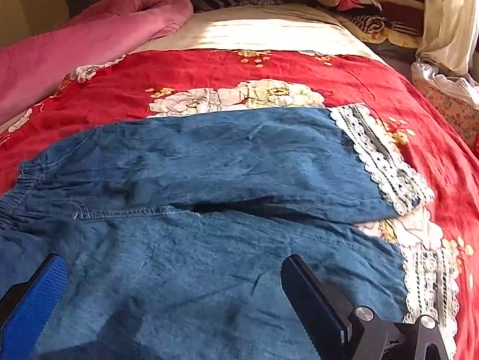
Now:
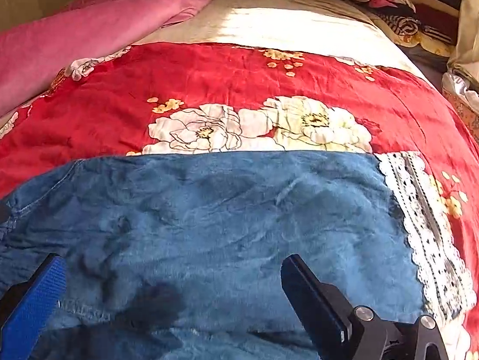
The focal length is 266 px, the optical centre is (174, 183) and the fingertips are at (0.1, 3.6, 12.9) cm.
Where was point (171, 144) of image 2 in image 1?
[167, 113]
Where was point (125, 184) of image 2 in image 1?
[137, 135]
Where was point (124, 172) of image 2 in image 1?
[134, 130]
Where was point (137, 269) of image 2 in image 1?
[152, 178]
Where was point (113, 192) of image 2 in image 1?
[128, 141]
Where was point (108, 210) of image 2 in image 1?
[124, 155]
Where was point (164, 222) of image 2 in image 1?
[168, 155]
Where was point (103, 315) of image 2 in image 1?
[127, 211]
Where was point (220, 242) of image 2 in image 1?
[210, 164]
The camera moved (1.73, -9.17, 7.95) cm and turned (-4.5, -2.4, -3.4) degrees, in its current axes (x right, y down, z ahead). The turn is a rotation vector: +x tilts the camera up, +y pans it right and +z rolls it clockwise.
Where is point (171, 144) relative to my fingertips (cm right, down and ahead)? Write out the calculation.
Match in image 1: (167, 113)
Lens distortion: small
With the camera's turn undone = (167, 113) rotated by (4.5, 2.4, 3.4) degrees = (183, 90)
Parallax in y = 90 - 144 = -54 px
Pixels from centre = 90 - 183 = -93 px
Depth = (focal length * move down - pixels from centre * move ahead) / parallax = (266 * (-9.17) - (-93) * 7.95) / (-54) = (-2439.22 - (-739.35)) / (-54) = -1699.87 / (-54) = 31.5 cm
Right of the camera = (x - centre x) * depth / focal length = (171 - 174) * 31.5 / 266 = -0.4 cm
Down from the camera = (y - centre y) * depth / focal length = (144 - 183) * 31.5 / 266 = -4.6 cm
From the fingertips = (right, down, depth) - fingertips = (-0.4, -4.6, 31.5) - (0.1, 3.6, 12.9) = (-0.5, -8.2, 18.6) cm
Between the fingers? no
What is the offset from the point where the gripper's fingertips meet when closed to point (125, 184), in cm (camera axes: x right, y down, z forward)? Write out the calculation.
Match in image 1: (137, 135)
Lens distortion: small
With the camera's turn undone = (137, 135) rotated by (4.5, 2.4, 3.4) degrees = (151, 112)
Parallax in y = 112 - 184 = -72 px
Pixels from centre = 112 - 183 = -71 px
Depth = (focal length * move down - pixels from centre * move ahead) / parallax = (266 * (-9.17) - (-71) * 7.95) / (-72) = (-2439.22 - (-564.45)) / (-72) = -1874.77 / (-72) = 26.0 cm
Right of the camera = (x - centre x) * depth / focal length = (125 - 174) * 26.0 / 266 = -4.8 cm
Down from the camera = (y - centre y) * depth / focal length = (184 - 183) * 26.0 / 266 = 0.1 cm
From the fingertips = (right, down, depth) - fingertips = (-4.8, 0.1, 26.0) - (0.1, 3.6, 12.9) = (-4.9, -3.5, 13.1) cm
Between the fingers? no
